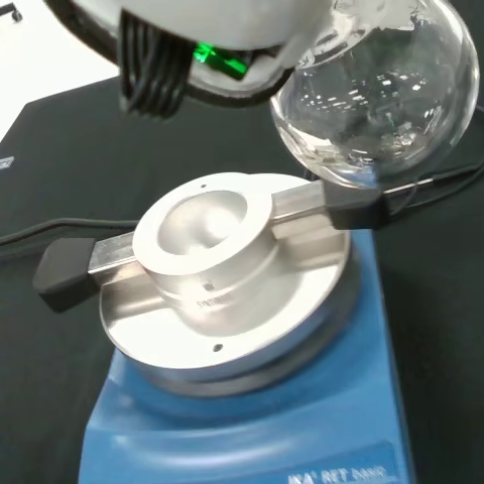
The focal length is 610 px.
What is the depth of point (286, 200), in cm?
32.0
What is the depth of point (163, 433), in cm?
30.5
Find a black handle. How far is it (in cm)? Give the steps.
Pixel: (63, 281)
Edge pixels: (35, 277), (88, 273)
Apparent size = √((88 - 35)² + (277 - 273)²) = 53 px
True size ≈ 2.9 cm
Depth = focal length · true size / apparent size = 610 · 2.9 / 53 = 33.4 cm
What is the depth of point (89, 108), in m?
0.760
